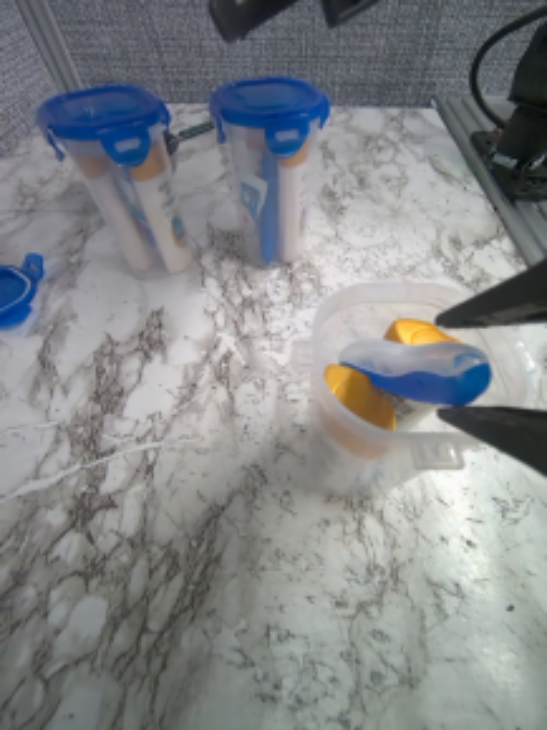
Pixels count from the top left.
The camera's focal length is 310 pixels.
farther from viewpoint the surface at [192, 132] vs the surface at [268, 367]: the surface at [192, 132]
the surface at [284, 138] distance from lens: 23.9 centimeters
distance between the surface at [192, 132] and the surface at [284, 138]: 39.9 centimeters
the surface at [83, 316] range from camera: 30.9 centimeters
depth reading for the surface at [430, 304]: 31.5 centimeters
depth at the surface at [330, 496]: 21.3 centimeters
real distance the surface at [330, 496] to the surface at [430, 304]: 21.7 centimeters
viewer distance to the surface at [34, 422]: 24.5 centimeters
